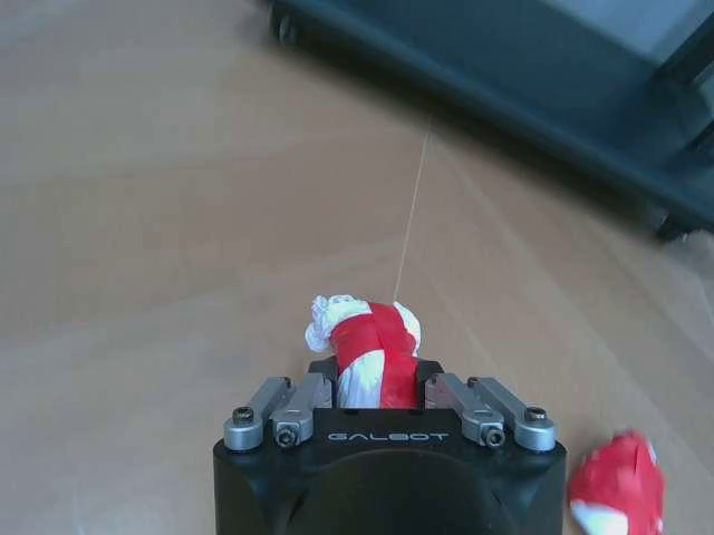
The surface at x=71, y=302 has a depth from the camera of 241 mm.
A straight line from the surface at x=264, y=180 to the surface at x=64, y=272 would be 161 mm long.
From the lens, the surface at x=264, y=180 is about 356 mm away.
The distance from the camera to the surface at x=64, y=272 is 251 mm.
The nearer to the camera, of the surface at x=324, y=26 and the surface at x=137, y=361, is the surface at x=137, y=361.
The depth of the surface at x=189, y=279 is 276 mm.
